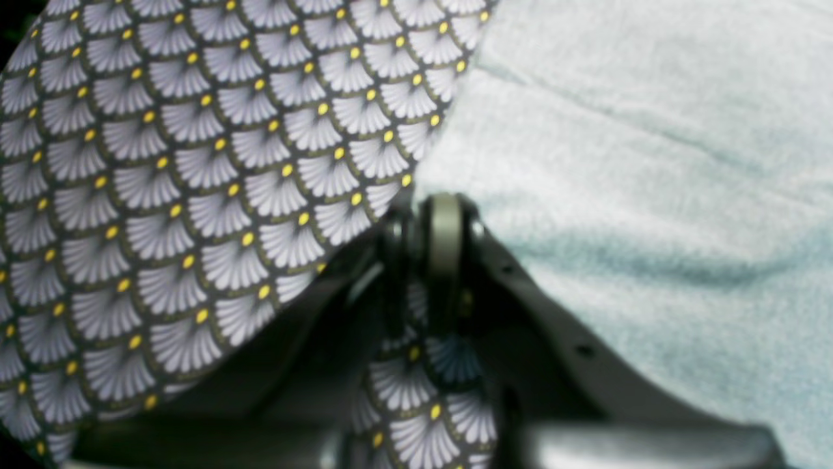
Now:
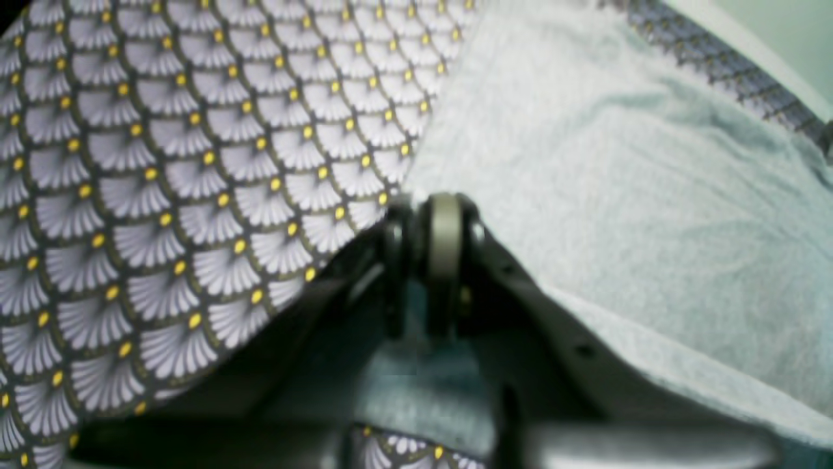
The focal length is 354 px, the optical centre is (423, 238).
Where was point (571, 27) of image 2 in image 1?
out of view
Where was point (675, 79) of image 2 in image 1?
out of view
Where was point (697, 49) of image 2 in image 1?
out of view
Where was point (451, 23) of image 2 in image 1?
out of view
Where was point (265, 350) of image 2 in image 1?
on the gripper
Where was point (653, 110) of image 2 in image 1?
out of view
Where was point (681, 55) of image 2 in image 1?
out of view
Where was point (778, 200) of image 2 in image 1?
out of view
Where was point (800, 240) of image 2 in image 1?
out of view
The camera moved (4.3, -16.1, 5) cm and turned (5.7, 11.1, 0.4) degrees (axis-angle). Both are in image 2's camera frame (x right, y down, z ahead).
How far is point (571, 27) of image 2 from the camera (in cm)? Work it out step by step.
In image 1: out of view, so can't triangulate
Depth by eye ≈ 32.4 cm
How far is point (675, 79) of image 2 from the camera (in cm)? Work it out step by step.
In image 1: out of view, so can't triangulate
Depth by eye ≈ 33.8 cm
